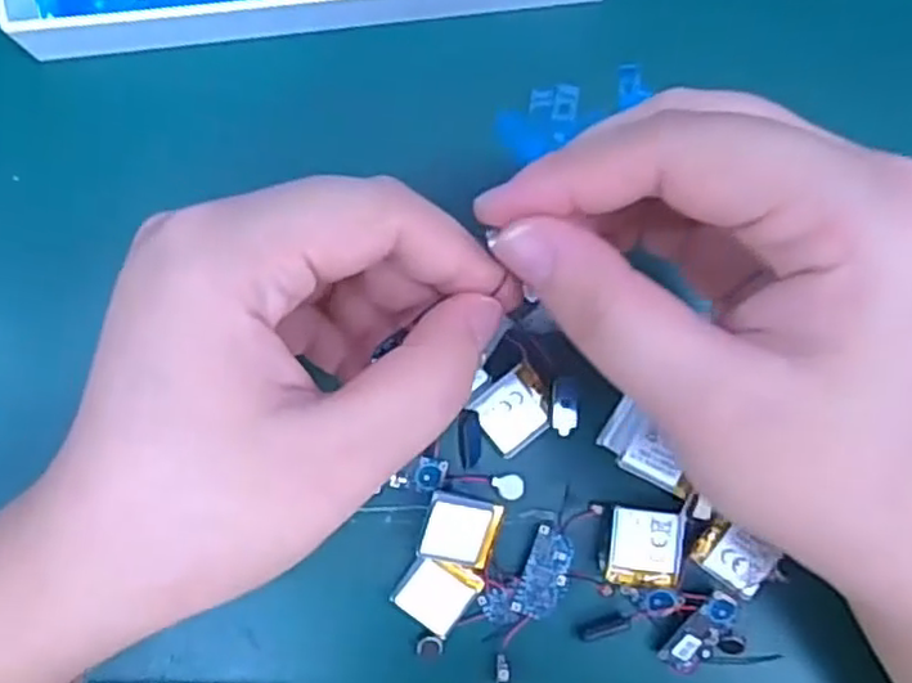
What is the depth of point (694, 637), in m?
0.25
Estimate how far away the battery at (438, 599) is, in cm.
25.7
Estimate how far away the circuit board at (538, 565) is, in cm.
25.4
